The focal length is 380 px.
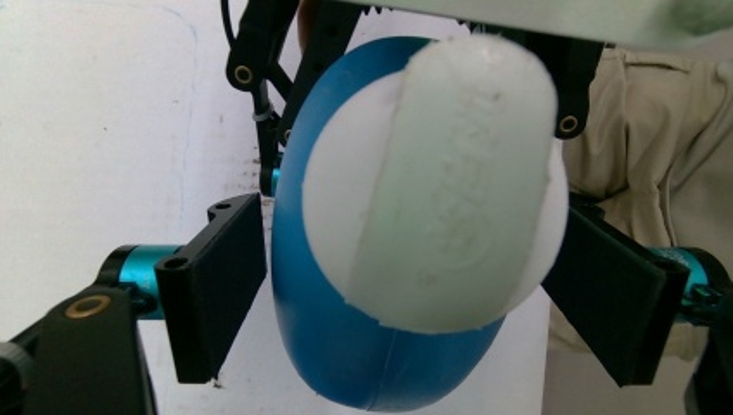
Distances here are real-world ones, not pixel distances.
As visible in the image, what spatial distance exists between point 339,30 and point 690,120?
44.5 centimetres

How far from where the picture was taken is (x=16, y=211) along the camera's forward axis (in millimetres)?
294

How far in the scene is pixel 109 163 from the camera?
296mm

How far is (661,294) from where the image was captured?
0.221 ft

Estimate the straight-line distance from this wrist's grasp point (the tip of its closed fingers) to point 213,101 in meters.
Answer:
0.245

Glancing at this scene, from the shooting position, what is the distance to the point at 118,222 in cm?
29.5

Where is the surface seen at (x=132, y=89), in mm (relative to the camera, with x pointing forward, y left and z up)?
(297, 187, 95)

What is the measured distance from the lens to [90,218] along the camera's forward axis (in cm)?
29.5

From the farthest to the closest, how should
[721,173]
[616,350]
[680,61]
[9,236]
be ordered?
[680,61], [721,173], [9,236], [616,350]

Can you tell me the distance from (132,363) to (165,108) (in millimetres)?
295

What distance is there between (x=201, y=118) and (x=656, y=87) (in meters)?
0.452

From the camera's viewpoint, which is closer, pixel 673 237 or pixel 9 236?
pixel 9 236

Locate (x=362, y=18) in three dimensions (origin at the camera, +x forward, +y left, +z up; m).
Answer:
(0.304, 0.004, 0.154)

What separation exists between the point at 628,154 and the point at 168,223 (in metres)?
0.470

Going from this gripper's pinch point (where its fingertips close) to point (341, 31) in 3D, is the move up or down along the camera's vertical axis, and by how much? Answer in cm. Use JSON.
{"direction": "up", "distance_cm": 6.0}

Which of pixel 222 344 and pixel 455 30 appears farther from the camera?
pixel 455 30

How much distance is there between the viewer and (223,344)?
82mm

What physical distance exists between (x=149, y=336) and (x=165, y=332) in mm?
13

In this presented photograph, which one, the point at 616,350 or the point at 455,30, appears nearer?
the point at 616,350

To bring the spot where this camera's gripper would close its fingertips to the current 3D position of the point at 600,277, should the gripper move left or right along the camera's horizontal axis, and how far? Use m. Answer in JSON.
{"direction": "right", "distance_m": 0.042}

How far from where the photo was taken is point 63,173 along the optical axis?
0.295m

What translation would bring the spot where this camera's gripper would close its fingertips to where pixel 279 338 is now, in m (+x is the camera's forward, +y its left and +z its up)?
(0.181, 0.078, -0.095)

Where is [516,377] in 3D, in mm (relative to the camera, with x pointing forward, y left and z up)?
(297, -119, -135)

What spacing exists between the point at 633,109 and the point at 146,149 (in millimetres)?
473

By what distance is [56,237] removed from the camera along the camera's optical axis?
294mm

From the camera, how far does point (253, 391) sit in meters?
0.294

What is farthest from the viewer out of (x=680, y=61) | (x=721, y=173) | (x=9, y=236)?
(x=680, y=61)
